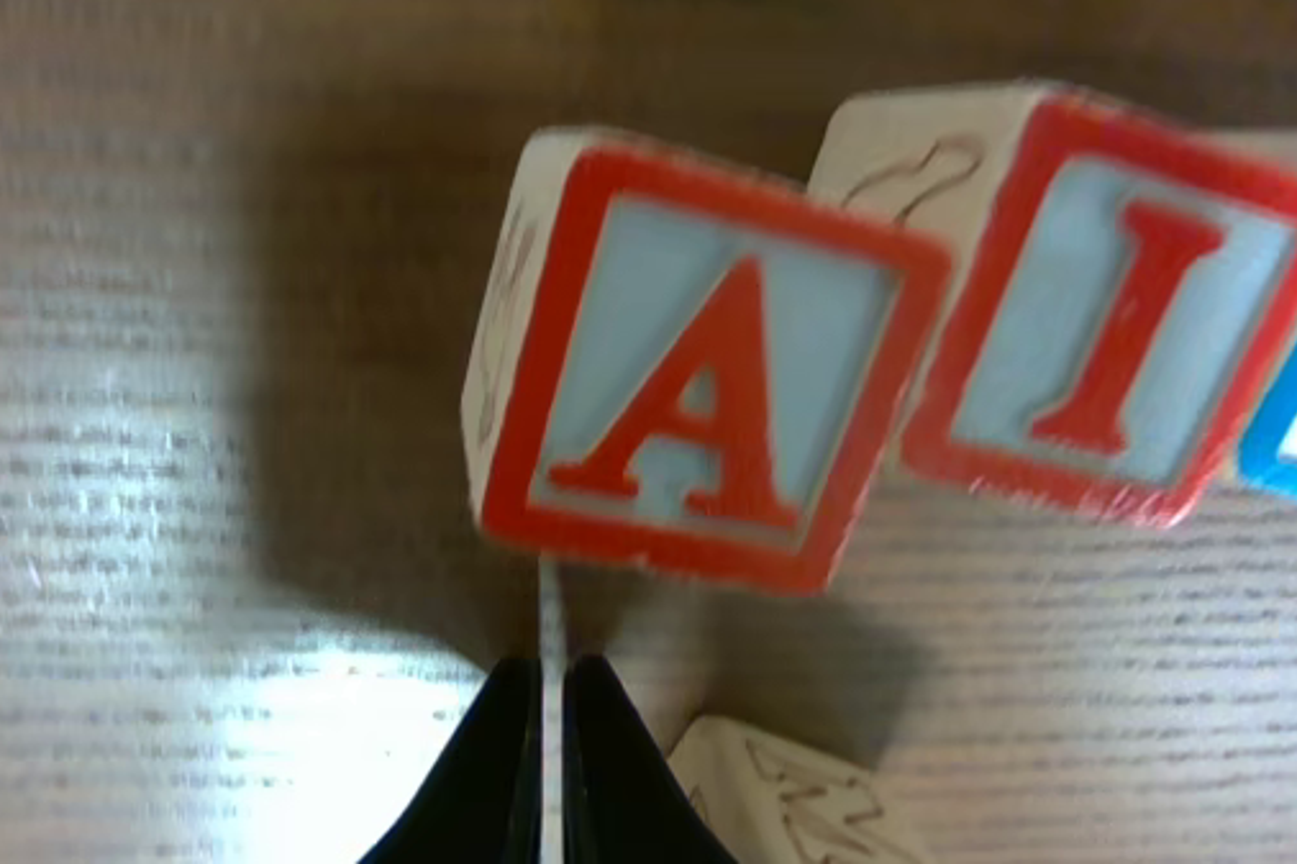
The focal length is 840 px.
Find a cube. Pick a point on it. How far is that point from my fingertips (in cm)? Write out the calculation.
Where the fingertips would meet: at (538, 698), depth ~ 9.5 cm
Cube: at (708, 316), depth ~ 5.9 cm
Forward = object depth - fingertip depth = 5.9 - 9.5 = -3.6 cm
Right of the fingertips ~ 1.2 cm
Down from the fingertips ~ -4.0 cm
Straight-line distance = sqrt(forward**2 + right**2 + down**2) = sqrt((-3.6)**2 + 1.2**2 + (-4.0)**2) = 5.5 cm
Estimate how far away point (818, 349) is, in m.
0.060
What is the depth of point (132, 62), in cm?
7.6
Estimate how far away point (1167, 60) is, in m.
0.089
